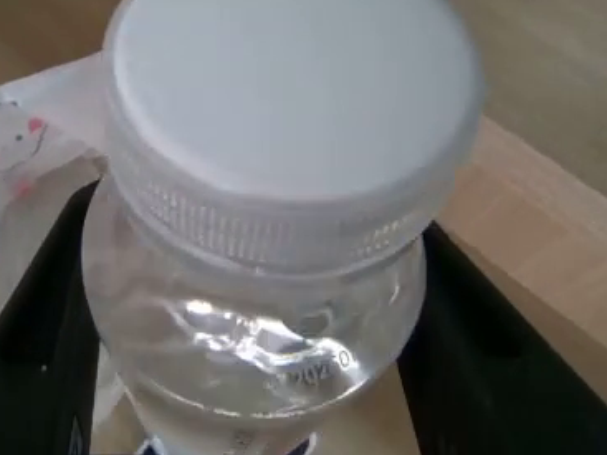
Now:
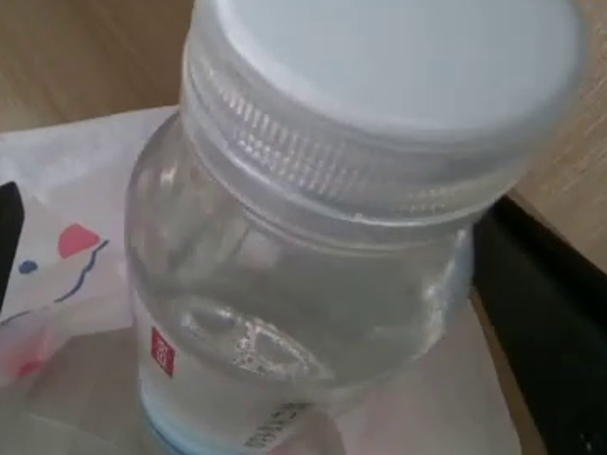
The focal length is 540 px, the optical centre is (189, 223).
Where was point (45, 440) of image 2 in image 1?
[40, 211]
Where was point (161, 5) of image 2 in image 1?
[39, 10]
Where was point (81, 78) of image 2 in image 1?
[8, 58]
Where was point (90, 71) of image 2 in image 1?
[11, 54]
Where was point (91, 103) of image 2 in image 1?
[17, 70]
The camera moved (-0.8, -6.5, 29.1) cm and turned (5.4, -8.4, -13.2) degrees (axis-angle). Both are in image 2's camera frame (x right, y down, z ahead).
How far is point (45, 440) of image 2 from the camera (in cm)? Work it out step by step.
In image 1: (40, 211)
Lens distortion: small
Corrected for the turn = (40, 211) rotated by (-5.4, 8.4, 13.2) degrees = (123, 237)
Parallax in y = 237 − 440 = -203 px
Pixels from centre = 237 − 223 = 14 px
Depth = (focal length × move down − pixels from centre × move ahead) ÷ parallax = (540 × (-6.5) − 14 × 29.1) ÷ (-203) = (-3510 − 407.4) ÷ (-203) = -3917.4 ÷ (-203) = 19.3 cm
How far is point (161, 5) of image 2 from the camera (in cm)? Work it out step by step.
In image 1: (39, 10)
Lens distortion: small
Corrected for the turn = (39, 10) rotated by (-5.4, 8.4, 13.2) degrees = (168, 53)
Parallax in y = 53 − 5 = 48 px
Pixels from centre = 53 − 223 = -170 px
Depth = (focal length × move down − pixels from centre × move ahead) ÷ parallax = (540 × (-6.5) − (-170) × 29.1) ÷ 48 = (-3510 − (-4947)) ÷ 48 = 1437 ÷ 48 = 29.9 cm
